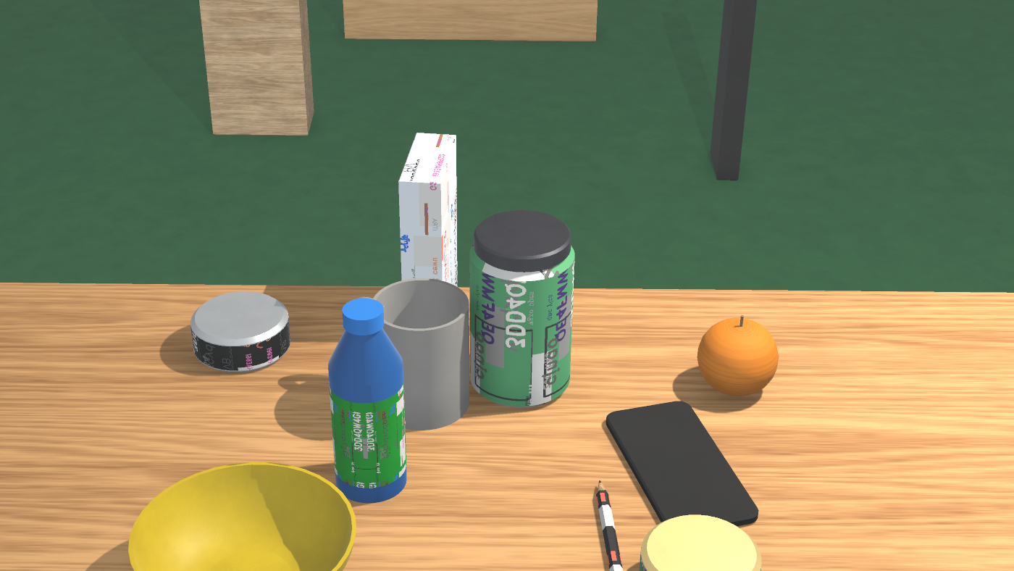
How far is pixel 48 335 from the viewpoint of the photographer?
52.14 inches

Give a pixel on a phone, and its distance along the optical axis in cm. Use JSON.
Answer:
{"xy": [679, 464], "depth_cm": 116.4}

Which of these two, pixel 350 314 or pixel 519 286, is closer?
pixel 350 314

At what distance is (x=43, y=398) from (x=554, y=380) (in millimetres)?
431

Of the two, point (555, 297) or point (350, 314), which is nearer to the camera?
point (350, 314)

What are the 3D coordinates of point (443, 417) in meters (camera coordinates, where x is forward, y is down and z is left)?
(1.210, 0.108, 0.052)

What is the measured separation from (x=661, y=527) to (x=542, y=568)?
0.092 m

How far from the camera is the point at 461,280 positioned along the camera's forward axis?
3.203 m

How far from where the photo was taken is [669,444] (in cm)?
118.5

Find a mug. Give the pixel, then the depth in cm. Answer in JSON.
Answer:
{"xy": [429, 348], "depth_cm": 117.0}

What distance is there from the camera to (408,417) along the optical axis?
1.205m

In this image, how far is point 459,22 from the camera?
14.175 feet

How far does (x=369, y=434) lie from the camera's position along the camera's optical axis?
109.8cm

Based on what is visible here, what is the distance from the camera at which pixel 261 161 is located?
12.057 ft

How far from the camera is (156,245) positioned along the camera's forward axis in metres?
3.317

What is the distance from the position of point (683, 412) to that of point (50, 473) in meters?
0.511

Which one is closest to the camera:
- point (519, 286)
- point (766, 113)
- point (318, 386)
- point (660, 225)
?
point (519, 286)

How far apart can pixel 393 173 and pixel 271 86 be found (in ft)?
1.317

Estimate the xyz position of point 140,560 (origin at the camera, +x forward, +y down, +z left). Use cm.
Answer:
(102.3, 19.1, 25.4)
